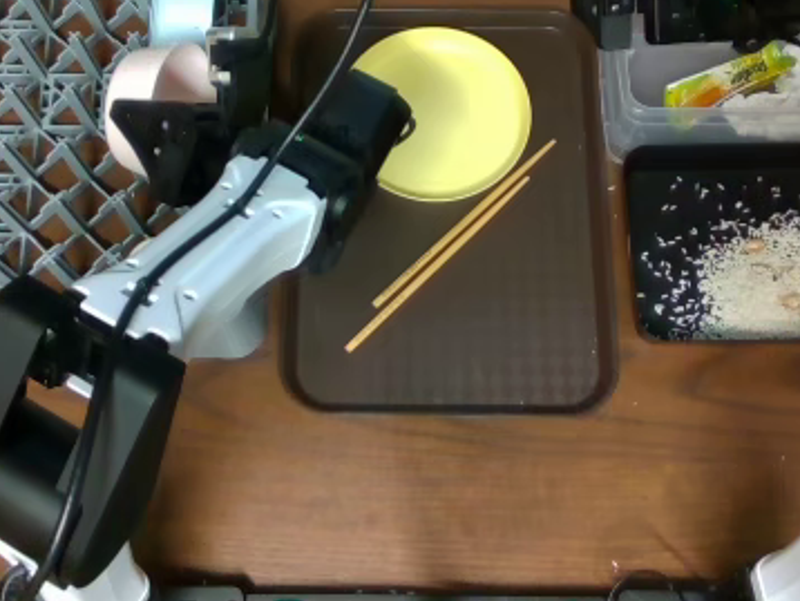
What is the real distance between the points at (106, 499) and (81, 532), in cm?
2.0
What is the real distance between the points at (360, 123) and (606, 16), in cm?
17.7
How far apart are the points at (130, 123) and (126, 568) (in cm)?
32.6
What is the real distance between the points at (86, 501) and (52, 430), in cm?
4.7
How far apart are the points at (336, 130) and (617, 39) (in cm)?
19.4
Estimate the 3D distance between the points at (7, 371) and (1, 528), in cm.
7.4
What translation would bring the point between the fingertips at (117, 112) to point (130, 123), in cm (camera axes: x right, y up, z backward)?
1.2, -0.9, 0.6
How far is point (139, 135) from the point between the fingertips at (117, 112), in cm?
2.8
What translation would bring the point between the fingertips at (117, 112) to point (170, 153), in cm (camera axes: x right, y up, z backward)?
5.0, -3.4, 4.4
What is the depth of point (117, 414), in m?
0.449
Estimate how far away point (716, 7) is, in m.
0.590
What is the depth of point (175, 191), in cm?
71.4
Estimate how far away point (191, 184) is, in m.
0.729
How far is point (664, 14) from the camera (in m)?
0.604
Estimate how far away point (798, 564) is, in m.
0.619
